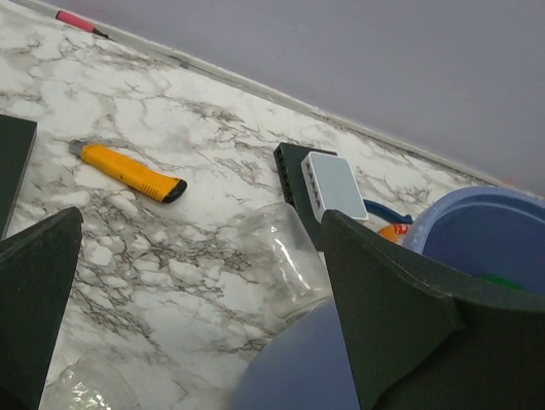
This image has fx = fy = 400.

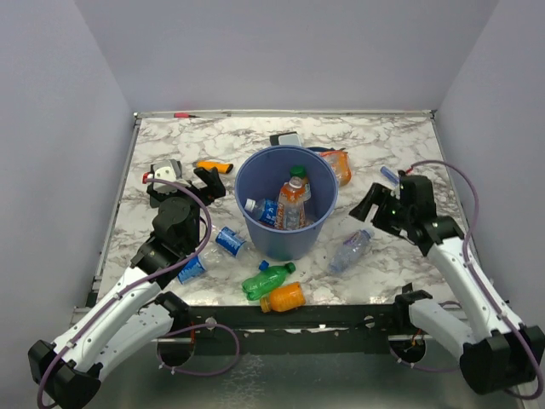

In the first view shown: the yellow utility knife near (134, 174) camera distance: 462 millimeters
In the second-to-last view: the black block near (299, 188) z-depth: 544 millimeters
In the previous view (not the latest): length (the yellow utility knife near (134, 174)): 142 millimeters
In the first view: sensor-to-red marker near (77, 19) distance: 614 millimeters
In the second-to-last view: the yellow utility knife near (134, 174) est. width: 30 millimeters
